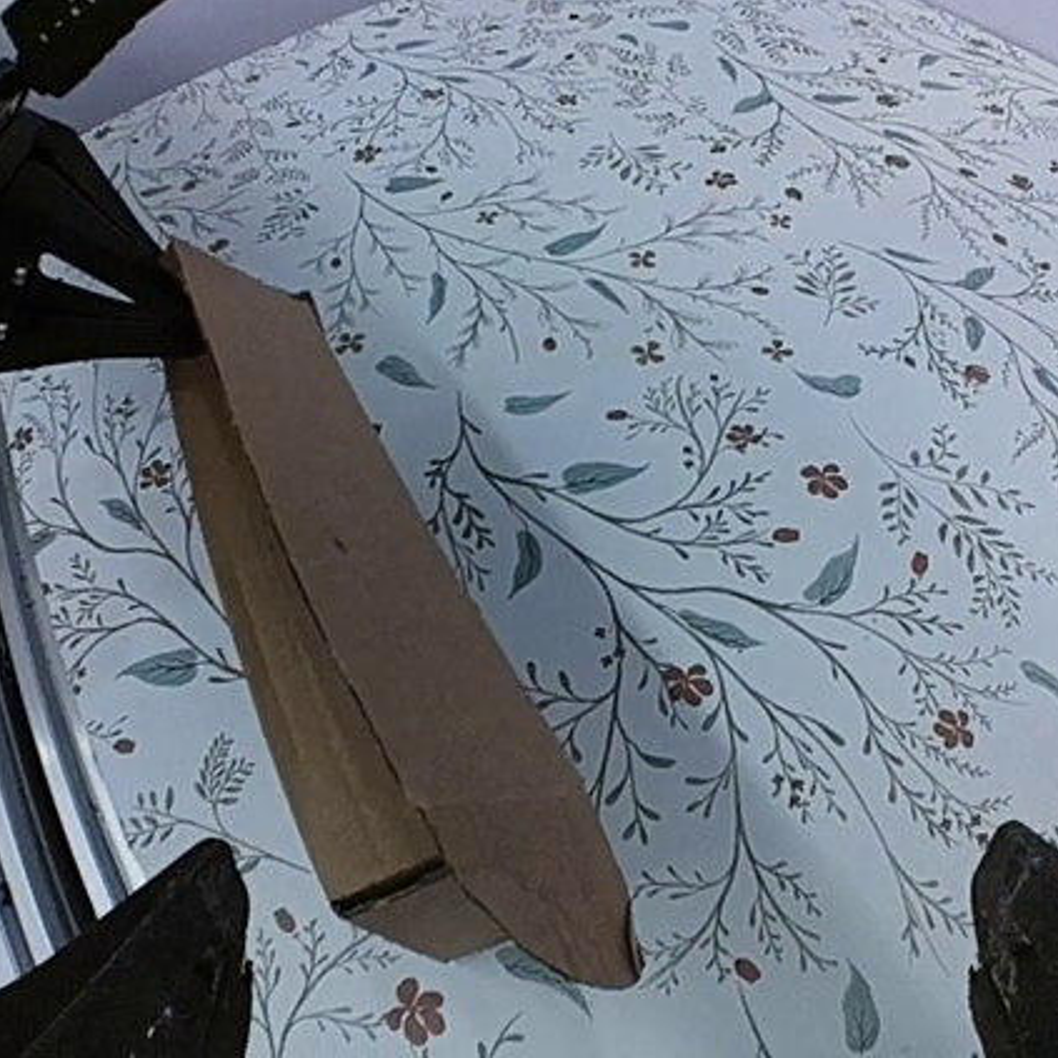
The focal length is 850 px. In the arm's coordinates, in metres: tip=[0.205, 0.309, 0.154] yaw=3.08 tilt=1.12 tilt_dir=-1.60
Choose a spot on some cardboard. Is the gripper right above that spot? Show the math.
Cardboard: pixel (441, 809)
Spot straight below the gripper: (639, 977)
Gap right in the picture ~ -0.029 m
Gap up in the picture ~ 0.020 m
Picture right, in the arm's axes = (cos(yaw), sin(yaw)) = (cos(3.08), sin(3.08)) = (-0.998, 0.062)
Picture up, in the arm's axes = (-sin(yaw), cos(yaw)) = (-0.062, -0.998)
Move = gap right * picture right + gap up * picture up = -0.029 * (-0.998, 0.062) + 0.020 * (-0.062, -0.998) = (0.028, -0.022) m
Goal = tip + move = (0.205, 0.309) + (0.028, -0.022) = (0.233, 0.287) m
Distance to move = sqrt(0.028**2 + (-0.022)**2) = 0.036 m
Lined up (within 0.02 m)? 0.036 >= 0.02, so no
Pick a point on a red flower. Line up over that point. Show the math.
Red flower: pixel (421, 1014)
Spot straight below the gripper: (639, 977)
Gap right in the picture ~ -0.061 m
Gap up in the picture ~ -0.012 m
Picture right, in the arm's axes = (cos(yaw), sin(yaw)) = (cos(3.08), sin(3.08)) = (-0.998, 0.062)
Picture up, in the arm's axes = (-sin(yaw), cos(yaw)) = (-0.062, -0.998)
Move = gap right * picture right + gap up * picture up = -0.061 * (-0.998, 0.062) + (-0.012) * (-0.062, -0.998) = (0.062, 0.008) m
Goal = tip + move = (0.205, 0.309) + (0.062, 0.008) = (0.267, 0.317) m
Distance to move = sqrt(0.062**2 + 0.008**2) = 0.063 m
Lined up before the move (within 0.02 m)? 0.063 >= 0.02, so no
